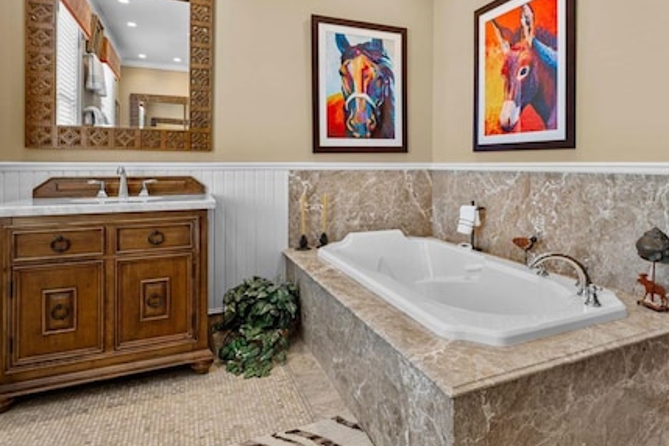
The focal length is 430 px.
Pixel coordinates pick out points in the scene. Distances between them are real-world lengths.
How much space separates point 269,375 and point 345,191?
138cm

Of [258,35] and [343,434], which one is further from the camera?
[258,35]

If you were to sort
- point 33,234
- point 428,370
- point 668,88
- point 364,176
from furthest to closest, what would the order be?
1. point 364,176
2. point 33,234
3. point 668,88
4. point 428,370

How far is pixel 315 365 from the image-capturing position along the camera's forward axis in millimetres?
2418

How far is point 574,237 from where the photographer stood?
2.14m

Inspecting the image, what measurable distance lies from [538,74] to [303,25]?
1.62m

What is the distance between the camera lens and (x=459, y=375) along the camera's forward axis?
1.23m

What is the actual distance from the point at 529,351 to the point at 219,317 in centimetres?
208

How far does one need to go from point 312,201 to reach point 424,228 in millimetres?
959

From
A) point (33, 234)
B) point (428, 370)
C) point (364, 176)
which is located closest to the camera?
point (428, 370)

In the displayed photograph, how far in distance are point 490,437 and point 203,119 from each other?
239 centimetres

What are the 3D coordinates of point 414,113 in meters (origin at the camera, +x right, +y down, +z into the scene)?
(0.64, -0.88, 3.34)

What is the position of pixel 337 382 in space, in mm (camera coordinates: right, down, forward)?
(27, 753, 2135)

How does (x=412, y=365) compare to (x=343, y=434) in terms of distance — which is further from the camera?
(x=343, y=434)

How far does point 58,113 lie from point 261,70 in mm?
1191

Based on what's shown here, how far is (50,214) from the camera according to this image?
80.8 inches

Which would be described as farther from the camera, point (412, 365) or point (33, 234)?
point (33, 234)

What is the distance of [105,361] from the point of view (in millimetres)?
2203

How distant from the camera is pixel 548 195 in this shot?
231 cm

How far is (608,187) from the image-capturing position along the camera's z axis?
6.40ft

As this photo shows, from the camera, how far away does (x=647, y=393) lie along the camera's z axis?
1.50 meters

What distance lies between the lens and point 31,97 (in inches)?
99.3

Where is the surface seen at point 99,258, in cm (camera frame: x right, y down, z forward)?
(-109, 15, 216)
